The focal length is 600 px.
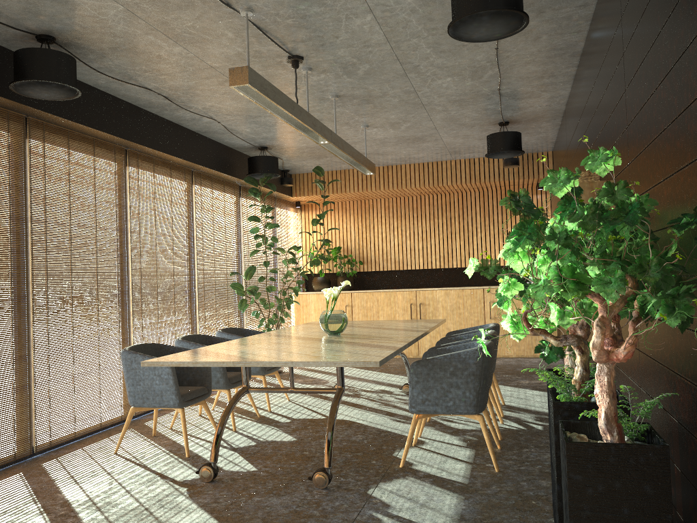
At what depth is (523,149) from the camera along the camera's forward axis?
983 cm

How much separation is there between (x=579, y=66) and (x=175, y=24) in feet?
12.2

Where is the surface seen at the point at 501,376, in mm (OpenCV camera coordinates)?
(2213, 1663, 8703)

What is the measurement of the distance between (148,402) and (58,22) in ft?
10.4

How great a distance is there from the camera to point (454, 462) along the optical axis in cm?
479

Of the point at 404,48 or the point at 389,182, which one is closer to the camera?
the point at 404,48

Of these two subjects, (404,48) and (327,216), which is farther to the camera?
(327,216)

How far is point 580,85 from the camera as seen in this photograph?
227 inches

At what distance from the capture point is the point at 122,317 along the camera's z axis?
6.67 meters

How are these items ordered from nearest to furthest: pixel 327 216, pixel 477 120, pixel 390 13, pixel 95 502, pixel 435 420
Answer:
1. pixel 95 502
2. pixel 390 13
3. pixel 435 420
4. pixel 477 120
5. pixel 327 216

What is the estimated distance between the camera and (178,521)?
3782 mm

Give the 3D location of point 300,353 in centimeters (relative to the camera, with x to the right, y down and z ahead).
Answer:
(-37, 70, 464)

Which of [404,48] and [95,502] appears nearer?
[95,502]

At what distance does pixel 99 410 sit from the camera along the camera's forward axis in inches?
245

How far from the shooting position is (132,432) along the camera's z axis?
620cm

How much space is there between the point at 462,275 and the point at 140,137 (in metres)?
6.94

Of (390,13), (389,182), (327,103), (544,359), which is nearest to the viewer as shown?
(544,359)

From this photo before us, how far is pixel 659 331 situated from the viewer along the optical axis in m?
3.00

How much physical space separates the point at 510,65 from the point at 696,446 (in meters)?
4.31

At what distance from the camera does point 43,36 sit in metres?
4.75

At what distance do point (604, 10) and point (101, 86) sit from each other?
4.61m

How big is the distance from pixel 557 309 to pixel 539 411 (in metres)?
4.36

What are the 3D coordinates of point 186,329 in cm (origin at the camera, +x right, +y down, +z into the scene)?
(-213, 90, 795)
